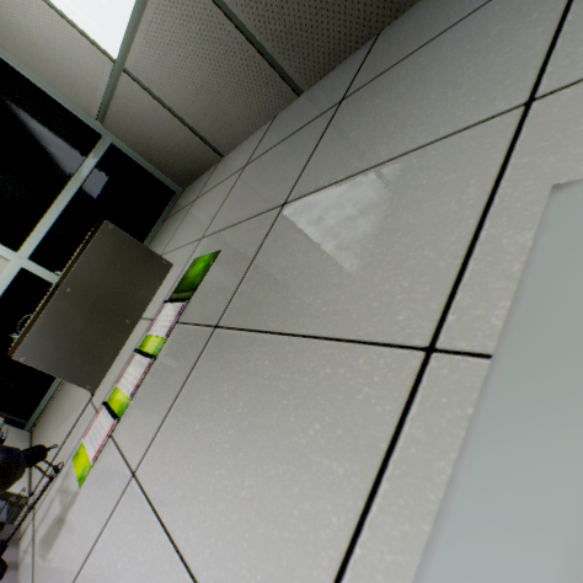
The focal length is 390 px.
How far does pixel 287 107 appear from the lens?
2.25m

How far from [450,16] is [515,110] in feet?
2.18

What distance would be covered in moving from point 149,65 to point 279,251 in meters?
1.95

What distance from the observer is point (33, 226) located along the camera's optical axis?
3.13 meters

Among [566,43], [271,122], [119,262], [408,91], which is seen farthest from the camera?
[271,122]

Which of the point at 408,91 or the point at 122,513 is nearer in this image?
the point at 122,513

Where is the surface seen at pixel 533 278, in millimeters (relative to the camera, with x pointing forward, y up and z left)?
(480, 14, -296)

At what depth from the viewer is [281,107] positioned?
7.47 feet

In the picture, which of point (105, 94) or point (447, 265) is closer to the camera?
point (447, 265)

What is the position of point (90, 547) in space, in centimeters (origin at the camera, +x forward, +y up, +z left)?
(103, -71, 55)

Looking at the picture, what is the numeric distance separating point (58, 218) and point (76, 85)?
0.97 m

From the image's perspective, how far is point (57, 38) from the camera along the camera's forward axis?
2.69 m

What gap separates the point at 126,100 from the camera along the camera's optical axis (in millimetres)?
2924

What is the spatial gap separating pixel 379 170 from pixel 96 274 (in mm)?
1613

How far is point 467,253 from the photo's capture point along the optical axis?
612 millimetres

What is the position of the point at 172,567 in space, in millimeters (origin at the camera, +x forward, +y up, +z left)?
(711, -533, 228)

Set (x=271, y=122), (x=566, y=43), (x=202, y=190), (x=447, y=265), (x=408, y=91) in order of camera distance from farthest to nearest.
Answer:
(x=202, y=190)
(x=271, y=122)
(x=408, y=91)
(x=566, y=43)
(x=447, y=265)

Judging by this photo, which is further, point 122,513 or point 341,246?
point 122,513

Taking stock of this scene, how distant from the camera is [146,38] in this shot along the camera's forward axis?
231cm

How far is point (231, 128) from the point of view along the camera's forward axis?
2.64m

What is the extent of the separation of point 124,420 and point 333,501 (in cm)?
113

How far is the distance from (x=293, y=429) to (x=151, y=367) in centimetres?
100

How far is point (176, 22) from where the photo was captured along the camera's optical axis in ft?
6.95
